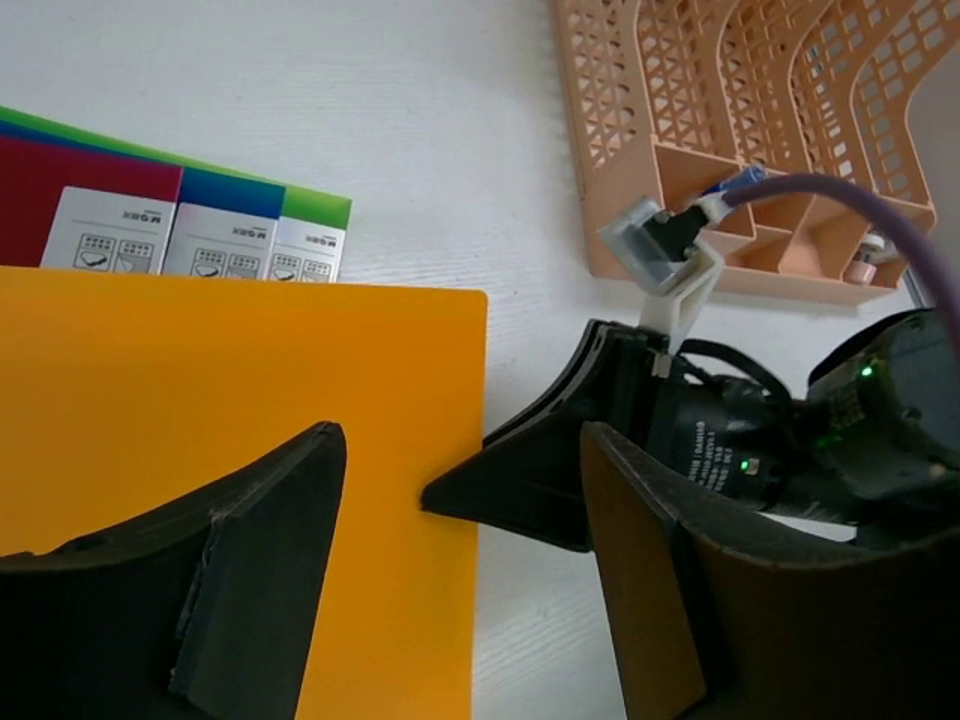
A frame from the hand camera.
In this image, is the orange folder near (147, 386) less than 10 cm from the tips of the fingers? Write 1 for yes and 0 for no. 0
